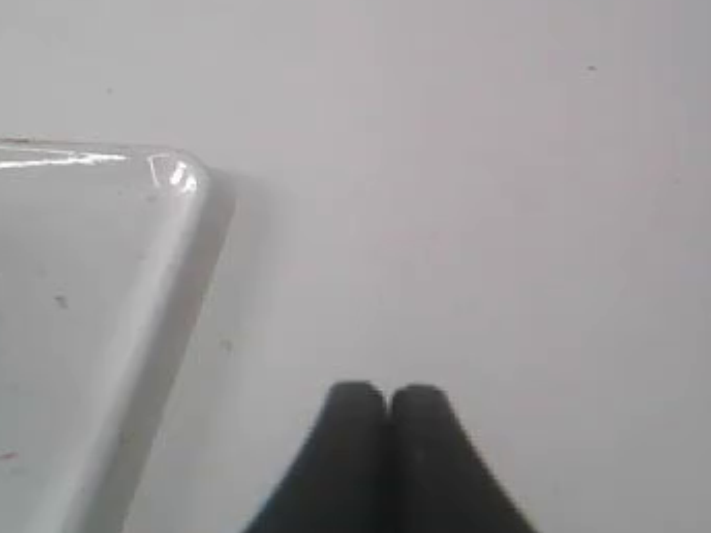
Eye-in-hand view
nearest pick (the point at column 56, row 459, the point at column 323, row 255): point at column 56, row 459
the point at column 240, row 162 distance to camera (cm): 40.9
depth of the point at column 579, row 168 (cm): 40.4
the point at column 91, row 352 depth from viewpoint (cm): 33.4
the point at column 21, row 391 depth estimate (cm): 32.2
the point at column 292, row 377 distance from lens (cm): 32.7
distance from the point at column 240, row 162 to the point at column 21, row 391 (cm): 13.1
